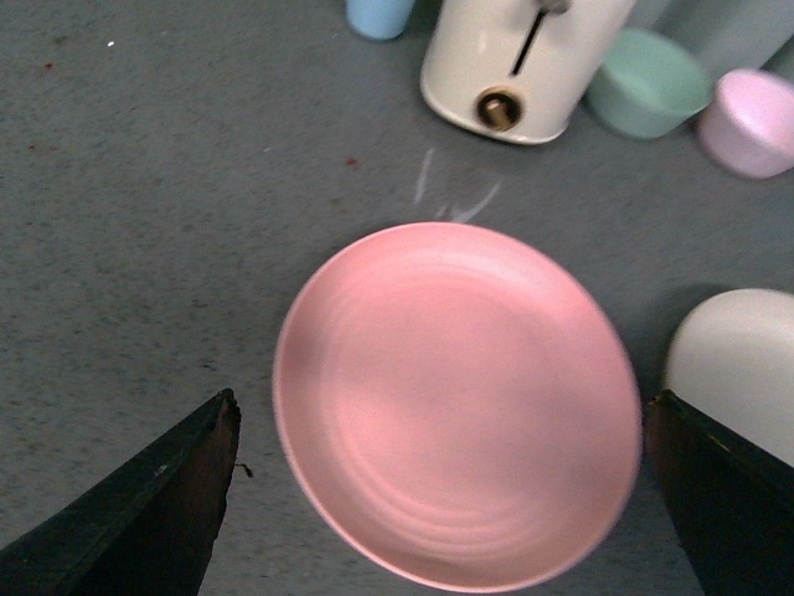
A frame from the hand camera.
Measured along the approach axis, the fingertips are short of the pink plate seen at (455,394) by 172 millimetres.
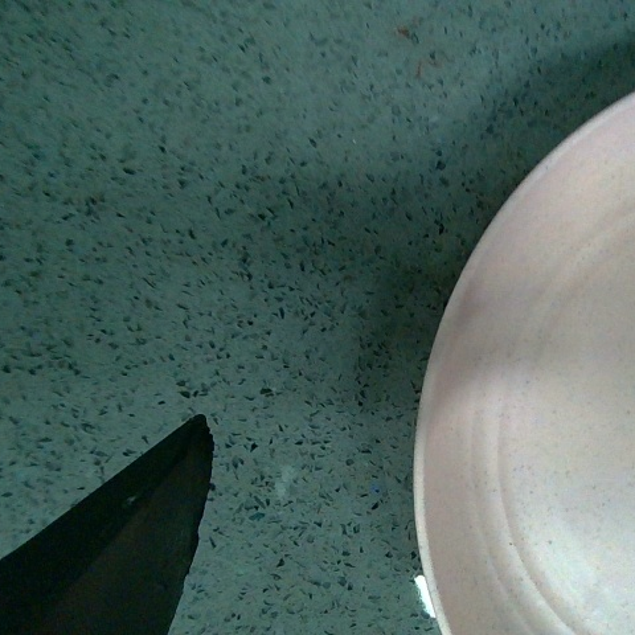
Measured along the approach axis, the fingertips are short of the pink plate seen at (629,294) by 71 millimetres.
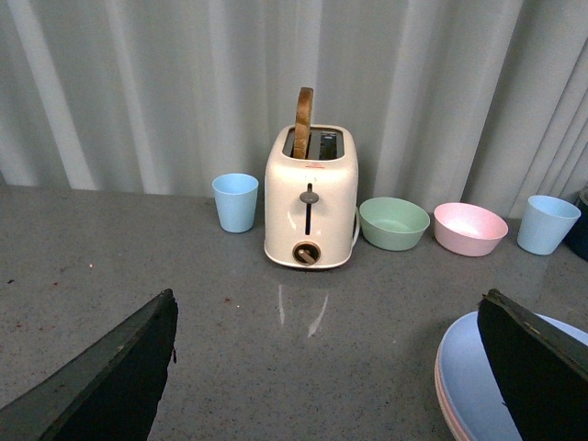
Measured along the approach axis, the fingertips are short of the toaster seen at (310,190) by 359 millimetres.
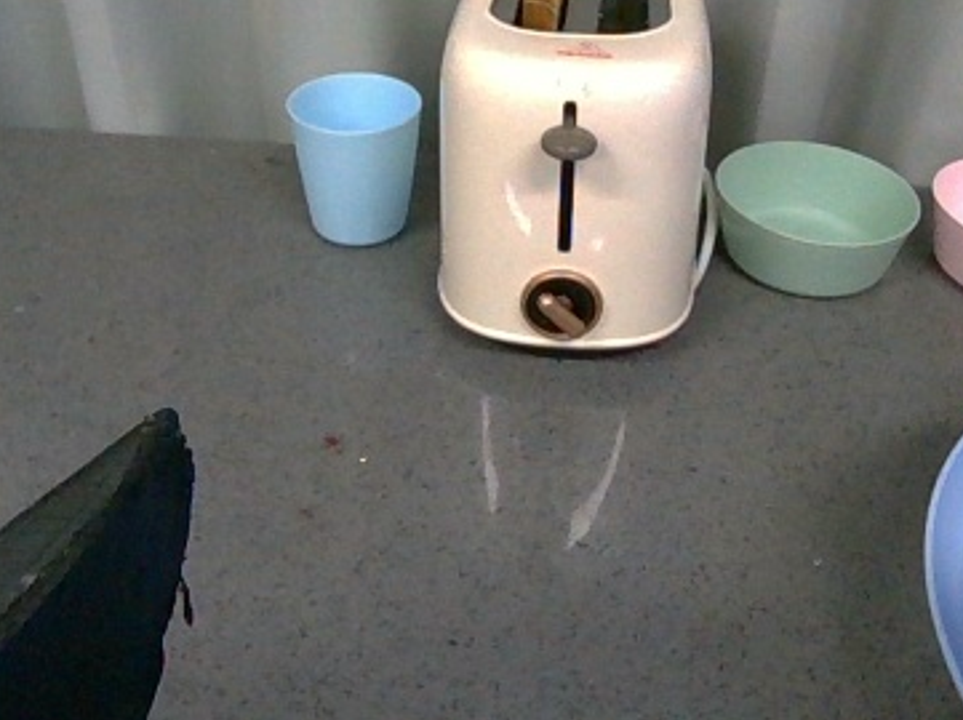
Measured along the approach axis, the fingertips are short of the toaster seen at (574,129) by 347 millimetres.
